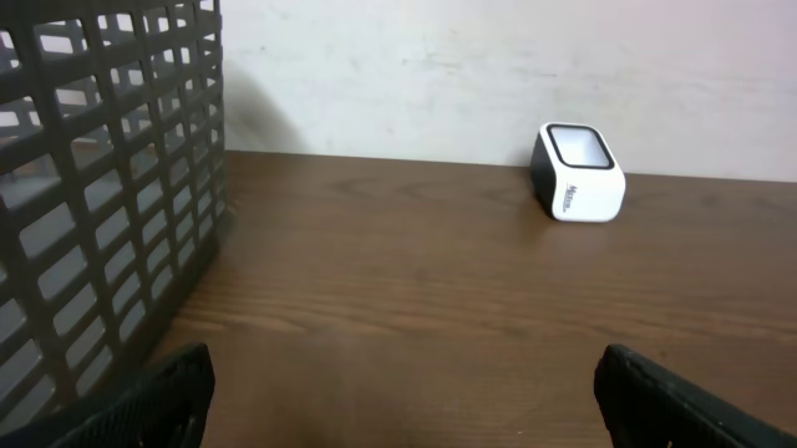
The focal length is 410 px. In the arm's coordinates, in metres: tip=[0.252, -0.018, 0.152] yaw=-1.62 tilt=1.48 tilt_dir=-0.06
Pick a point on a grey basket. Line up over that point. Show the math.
Grey basket: pixel (112, 112)
Where the gripper would land: below the picture
Offset right in the picture ≈ -0.143 m
Offset up in the picture ≈ 0.131 m
Picture right, in the arm's axes = (cos(yaw), sin(yaw)) = (cos(-1.62), sin(-1.62)) = (-0.049, -0.999)
Picture up, in the arm's axes = (-sin(yaw), cos(yaw)) = (0.999, -0.049)
Move = offset right × picture right + offset up × picture up = -0.143 × (-0.049, -0.999) + 0.131 × (0.999, -0.049) = (0.138, 0.136) m
Target = tip + move = (0.252, -0.018) + (0.138, 0.136) = (0.390, 0.118) m
Distance to move = √(0.138² + 0.136²) = 0.194 m
Lined up already (within 0.02 m)? 0.194 ≥ 0.02, so no
